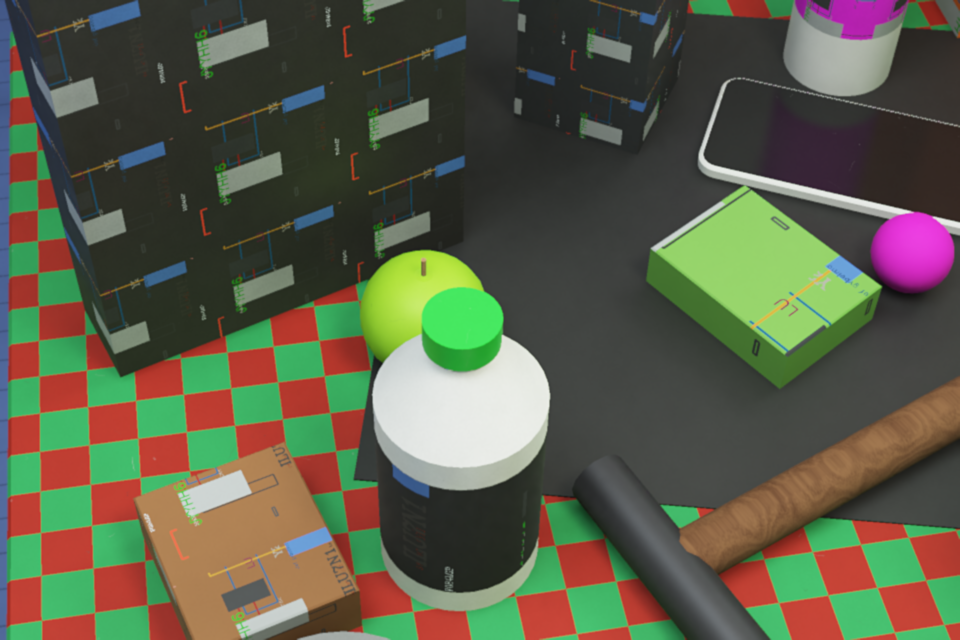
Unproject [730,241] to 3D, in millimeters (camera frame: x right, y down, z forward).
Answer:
(123, -38, 803)

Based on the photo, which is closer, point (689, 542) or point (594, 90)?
point (689, 542)

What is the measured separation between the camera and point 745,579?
710mm

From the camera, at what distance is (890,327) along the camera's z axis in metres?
0.80

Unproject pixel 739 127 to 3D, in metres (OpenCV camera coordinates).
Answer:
(0.139, -0.103, 0.881)

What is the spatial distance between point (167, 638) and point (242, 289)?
172 mm

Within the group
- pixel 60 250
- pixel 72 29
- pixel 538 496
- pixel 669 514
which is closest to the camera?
pixel 72 29

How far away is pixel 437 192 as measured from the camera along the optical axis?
0.80m

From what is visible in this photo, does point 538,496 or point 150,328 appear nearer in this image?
point 538,496

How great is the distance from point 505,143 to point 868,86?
0.21 metres

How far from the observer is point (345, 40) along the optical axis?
27.41 inches

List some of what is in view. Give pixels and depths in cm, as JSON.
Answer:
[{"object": "ball", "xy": [912, 252], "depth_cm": 78.8}]

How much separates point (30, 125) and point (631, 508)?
0.41 metres

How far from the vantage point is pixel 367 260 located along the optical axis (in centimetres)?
80.6

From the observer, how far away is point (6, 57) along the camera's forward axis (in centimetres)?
183.1

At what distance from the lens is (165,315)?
0.76m

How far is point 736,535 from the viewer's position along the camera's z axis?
0.69m

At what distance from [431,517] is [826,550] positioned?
189mm
